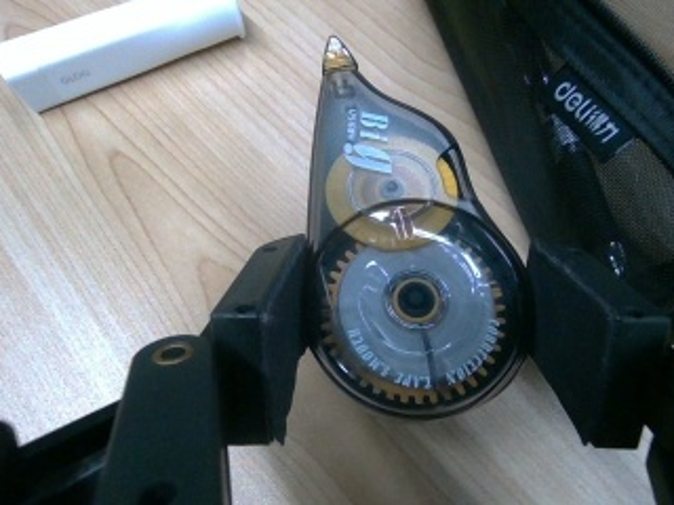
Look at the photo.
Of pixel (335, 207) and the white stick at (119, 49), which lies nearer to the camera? Pixel (335, 207)
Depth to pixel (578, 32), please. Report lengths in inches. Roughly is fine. 4 in
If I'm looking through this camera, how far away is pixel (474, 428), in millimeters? 133 mm
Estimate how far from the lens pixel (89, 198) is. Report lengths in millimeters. 169 mm
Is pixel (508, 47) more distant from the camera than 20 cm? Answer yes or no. No
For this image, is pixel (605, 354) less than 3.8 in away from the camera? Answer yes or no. Yes
